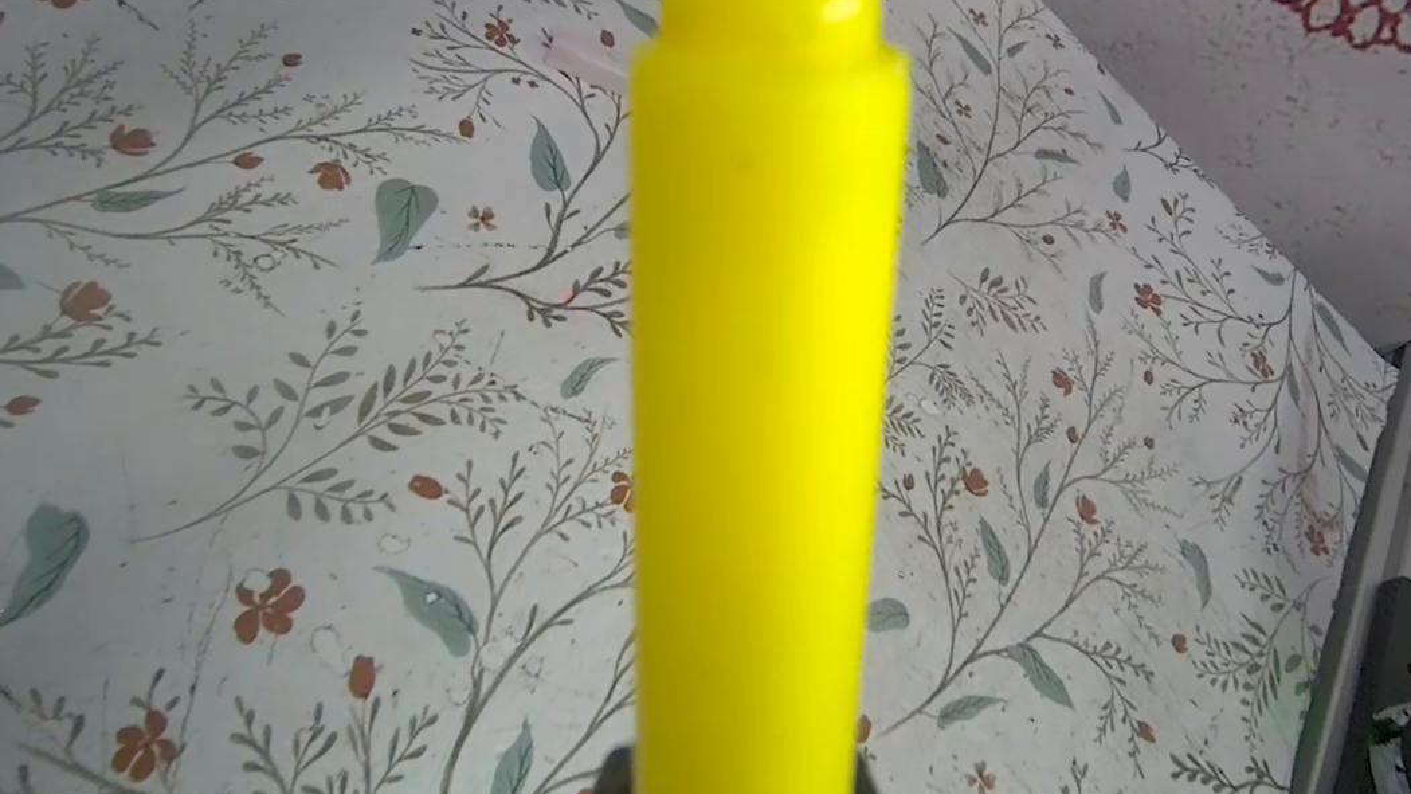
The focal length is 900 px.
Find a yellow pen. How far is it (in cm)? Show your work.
Pixel: (767, 93)
Edges: (634, 286), (893, 286)
Apparent span = 893 - 634 = 259 px
Physical span: about 1.4 cm
Distance from the camera = focal length * physical span / apparent span = 900 * 1.4 / 259 = 4.9 cm
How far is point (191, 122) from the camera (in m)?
0.287
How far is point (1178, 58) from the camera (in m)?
0.603
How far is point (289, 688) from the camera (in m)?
0.223
